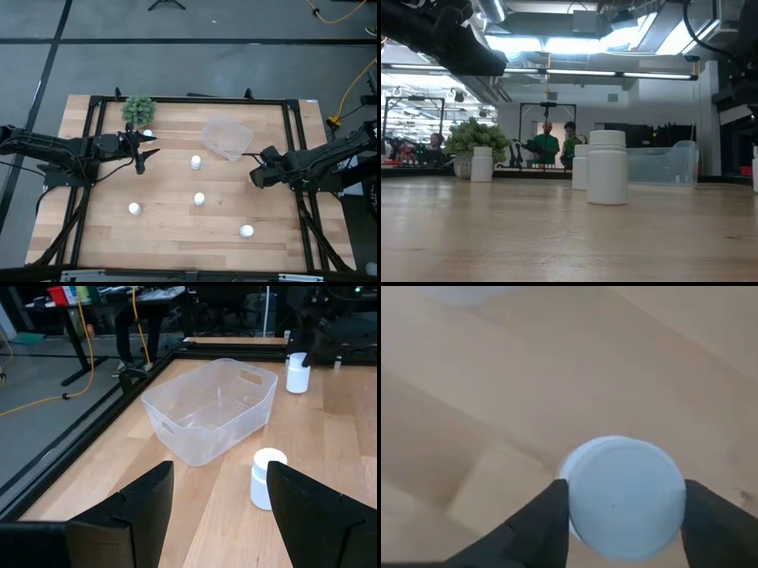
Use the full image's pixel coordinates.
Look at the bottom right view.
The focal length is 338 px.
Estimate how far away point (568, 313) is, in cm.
17.2
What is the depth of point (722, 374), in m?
0.18
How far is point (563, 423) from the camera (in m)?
0.17
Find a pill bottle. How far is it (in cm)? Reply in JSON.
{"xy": [623, 498], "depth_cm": 9.8}
